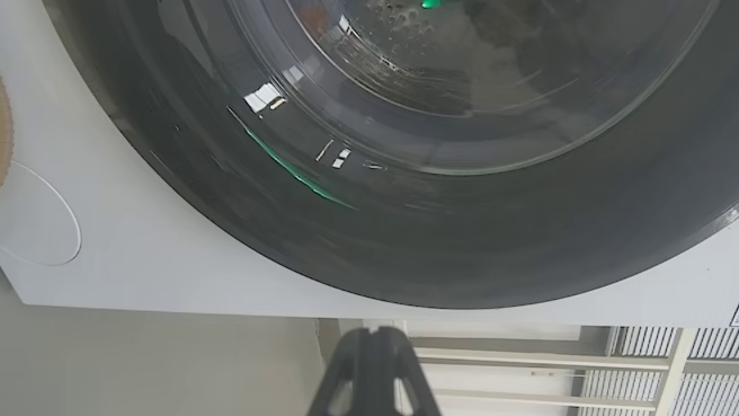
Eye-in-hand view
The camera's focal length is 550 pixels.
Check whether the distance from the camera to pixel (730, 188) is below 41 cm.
yes
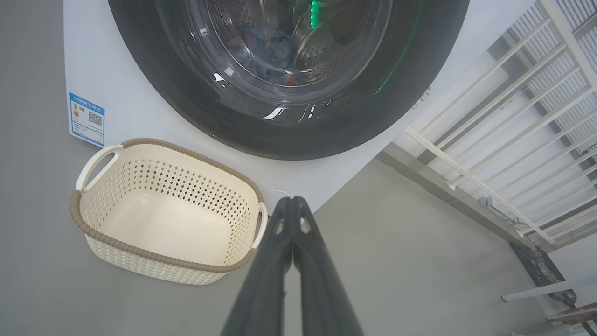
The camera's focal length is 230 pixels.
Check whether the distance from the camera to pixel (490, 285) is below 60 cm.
no
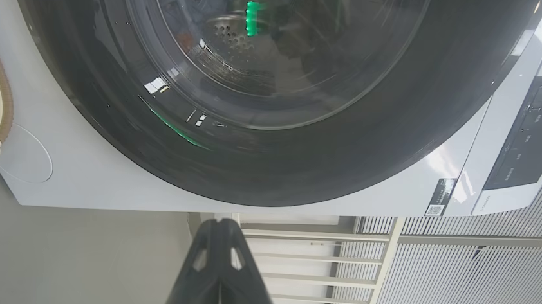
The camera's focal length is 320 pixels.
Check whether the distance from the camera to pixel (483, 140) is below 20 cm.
no
